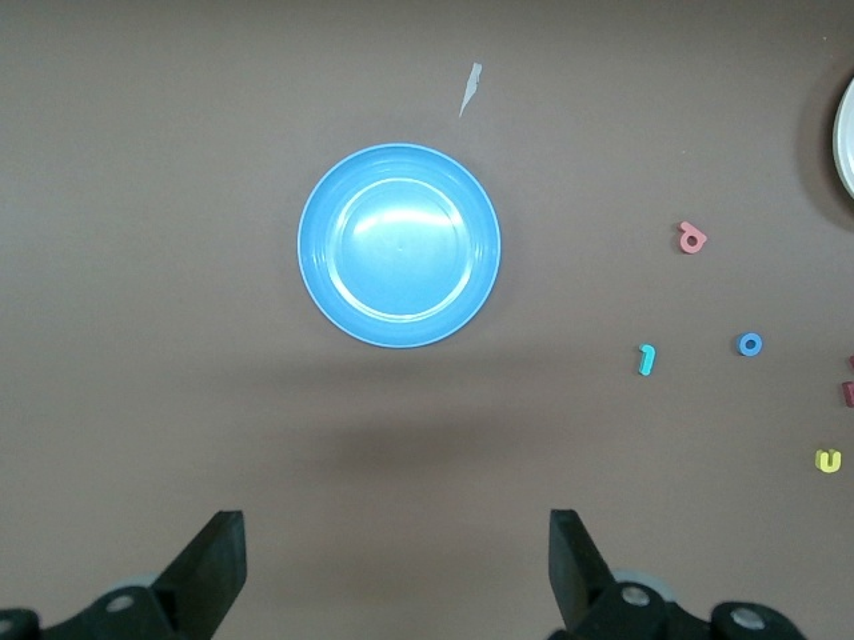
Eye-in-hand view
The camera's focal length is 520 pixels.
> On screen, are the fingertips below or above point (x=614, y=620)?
Above.
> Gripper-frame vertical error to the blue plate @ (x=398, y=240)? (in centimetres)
Up 11.6 centimeters.
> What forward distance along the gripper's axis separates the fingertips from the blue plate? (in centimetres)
~36.9 centimeters.
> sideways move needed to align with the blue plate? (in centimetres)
Left 2.3 centimeters.
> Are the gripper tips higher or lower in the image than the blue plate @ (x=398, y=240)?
Lower.
